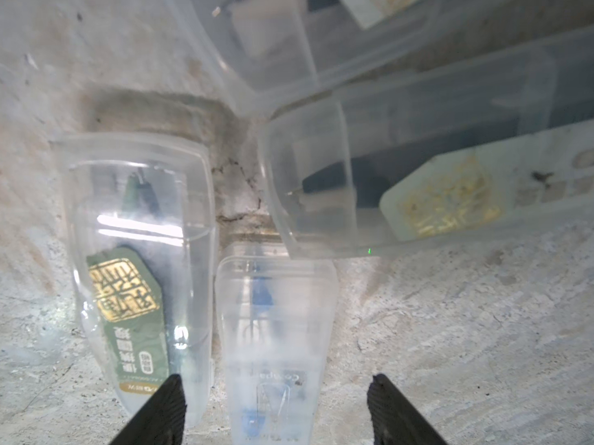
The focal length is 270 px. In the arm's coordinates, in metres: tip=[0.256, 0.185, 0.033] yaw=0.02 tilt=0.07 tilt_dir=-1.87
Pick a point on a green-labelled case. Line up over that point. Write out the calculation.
Green-labelled case: pixel (144, 290)
Going straight down, the gripper lands at: (273, 321)
Offset right in the image ≈ -0.044 m
Offset up in the image ≈ 0.030 m
Image right, in the arm's axes = (cos(yaw), sin(yaw)) = (cos(0.02), sin(0.02)) = (1.000, 0.020)
Image up, in the arm's axes = (-sin(yaw), cos(yaw)) = (-0.020, 1.000)
Move = offset right · image right + offset up · image up = -0.044 · (1.000, 0.020) + 0.030 · (-0.020, 1.000) = (-0.045, 0.029) m
New position = tip + move = (0.256, 0.185) + (-0.045, 0.029) = (0.211, 0.214) m
Distance to move = √((-0.045)² + 0.029²) = 0.054 m
Lined up before the move (within 0.02 m)? 0.054 ≥ 0.02, so no
